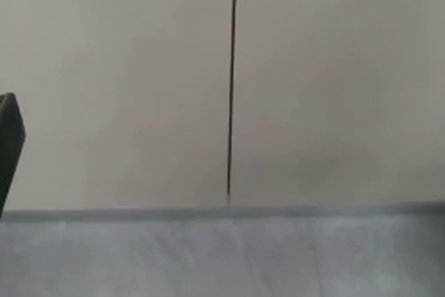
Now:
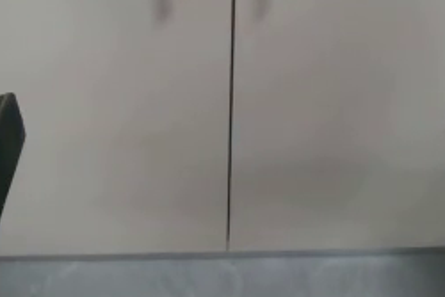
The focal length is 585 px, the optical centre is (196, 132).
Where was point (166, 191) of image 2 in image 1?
[159, 132]
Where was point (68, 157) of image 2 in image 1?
[47, 90]
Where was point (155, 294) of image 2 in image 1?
[149, 255]
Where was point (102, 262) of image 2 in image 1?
[91, 222]
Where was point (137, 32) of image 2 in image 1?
out of view
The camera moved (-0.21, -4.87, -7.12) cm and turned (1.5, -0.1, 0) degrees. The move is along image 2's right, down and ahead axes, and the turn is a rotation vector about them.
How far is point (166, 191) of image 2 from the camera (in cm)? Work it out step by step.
In image 1: (159, 132)
Lens distortion: small
With the camera's turn undone = (159, 132) rotated by (-1.5, 0.1, 0) degrees = (160, 147)
Parallax in y = 147 - 191 = -44 px
Pixels from centre = 147 - 132 = 15 px
Depth = (focal length * move down - pixels from centre * move ahead) / parallax = (585 * (-4.87) - 15 * (-7.12)) / (-44) = (-2848.95 - (-106.8)) / (-44) = -2742.15 / (-44) = 62.3 cm
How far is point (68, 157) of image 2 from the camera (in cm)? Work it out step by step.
In image 1: (47, 90)
Lens distortion: small
With the camera's turn undone = (47, 90) rotated by (-1.5, 0.1, 0) degrees = (48, 105)
Parallax in y = 105 - 157 = -52 px
Pixels from centre = 105 - 132 = -27 px
Depth = (focal length * move down - pixels from centre * move ahead) / parallax = (585 * (-4.87) - (-27) * (-7.12)) / (-52) = (-2848.95 - 192.24) / (-52) = -3041.19 / (-52) = 58.5 cm
